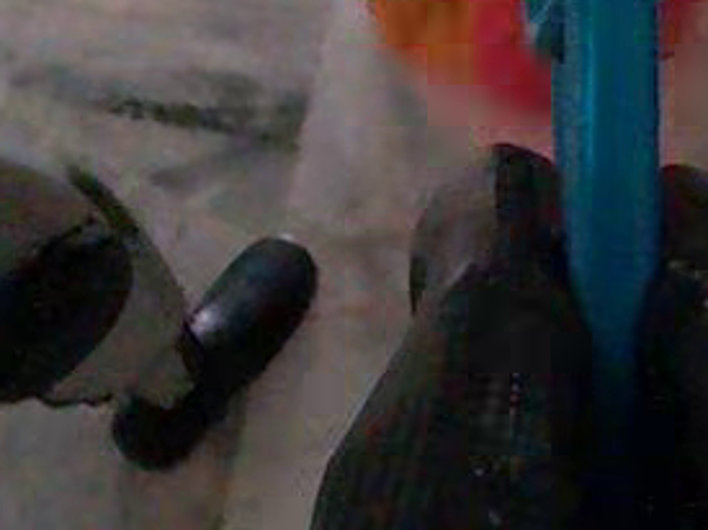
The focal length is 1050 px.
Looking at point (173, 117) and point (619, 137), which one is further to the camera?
point (173, 117)

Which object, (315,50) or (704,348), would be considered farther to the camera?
(315,50)

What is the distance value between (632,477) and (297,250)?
27.92 inches

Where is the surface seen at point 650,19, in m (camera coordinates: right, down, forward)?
(0.023, -0.019, 0.076)

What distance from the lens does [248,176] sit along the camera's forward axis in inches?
32.34

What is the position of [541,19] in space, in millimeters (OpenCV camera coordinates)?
(17, -23, 92)

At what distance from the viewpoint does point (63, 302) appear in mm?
436

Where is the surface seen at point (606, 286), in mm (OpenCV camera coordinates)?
(18, 2, 72)

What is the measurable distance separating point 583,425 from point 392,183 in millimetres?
729

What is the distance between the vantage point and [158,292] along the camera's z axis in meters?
0.518

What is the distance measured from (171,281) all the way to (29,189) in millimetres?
154

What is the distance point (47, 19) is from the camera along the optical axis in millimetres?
908

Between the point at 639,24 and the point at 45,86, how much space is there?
873mm

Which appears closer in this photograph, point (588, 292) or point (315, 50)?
point (588, 292)

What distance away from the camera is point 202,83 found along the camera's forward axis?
851 millimetres

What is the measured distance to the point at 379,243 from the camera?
2.559ft

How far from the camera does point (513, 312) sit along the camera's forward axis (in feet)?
0.219

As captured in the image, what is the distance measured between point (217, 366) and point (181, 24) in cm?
30.1

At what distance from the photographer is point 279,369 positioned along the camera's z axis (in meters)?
0.780

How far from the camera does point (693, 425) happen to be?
0.063m

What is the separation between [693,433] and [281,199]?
29.64 inches
